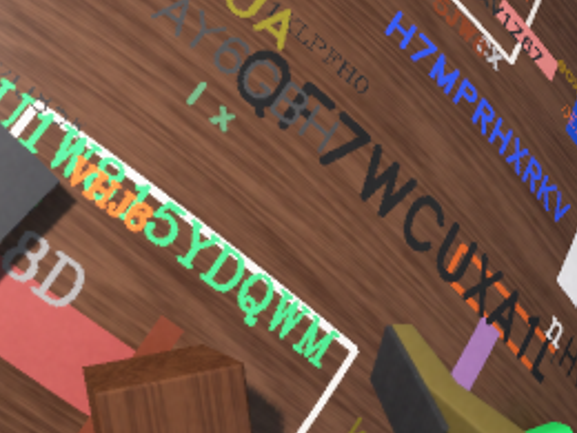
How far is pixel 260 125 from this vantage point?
20.0 centimetres

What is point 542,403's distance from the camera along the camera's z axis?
0.830 feet

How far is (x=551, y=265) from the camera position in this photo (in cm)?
25.9

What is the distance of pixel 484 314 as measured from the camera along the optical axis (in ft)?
0.78

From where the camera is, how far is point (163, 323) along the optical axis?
180mm

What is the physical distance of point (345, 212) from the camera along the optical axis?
0.21 metres

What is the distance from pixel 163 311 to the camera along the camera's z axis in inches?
7.11

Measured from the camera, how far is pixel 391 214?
0.22m

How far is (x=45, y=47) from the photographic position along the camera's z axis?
17.1 cm
